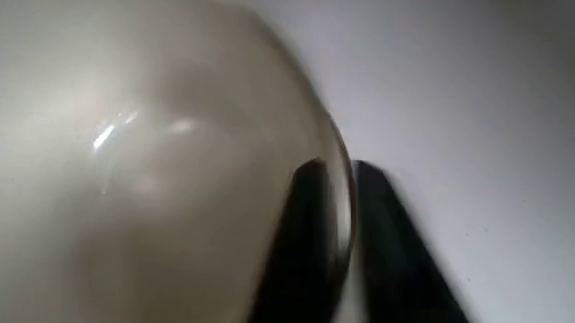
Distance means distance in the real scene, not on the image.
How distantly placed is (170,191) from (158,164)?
1.2 centimetres

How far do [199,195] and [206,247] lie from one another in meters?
0.020

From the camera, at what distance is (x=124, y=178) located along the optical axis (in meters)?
0.174

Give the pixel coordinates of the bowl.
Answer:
[110,187]

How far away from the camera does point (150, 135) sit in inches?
6.78

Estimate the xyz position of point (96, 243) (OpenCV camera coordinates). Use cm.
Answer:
(-7.4, 3.2, 17.1)

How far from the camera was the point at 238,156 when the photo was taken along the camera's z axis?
16.4 centimetres

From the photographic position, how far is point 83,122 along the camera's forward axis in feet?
0.553

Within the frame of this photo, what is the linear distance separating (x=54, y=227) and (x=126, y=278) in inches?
1.28

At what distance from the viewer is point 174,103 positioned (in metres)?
0.166

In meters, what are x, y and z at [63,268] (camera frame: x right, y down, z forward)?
(-0.083, 0.040, 0.164)

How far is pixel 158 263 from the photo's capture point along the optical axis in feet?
0.545

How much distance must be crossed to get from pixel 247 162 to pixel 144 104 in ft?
0.146

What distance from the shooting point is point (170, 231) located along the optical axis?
0.167m

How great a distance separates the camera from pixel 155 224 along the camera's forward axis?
16.9 cm
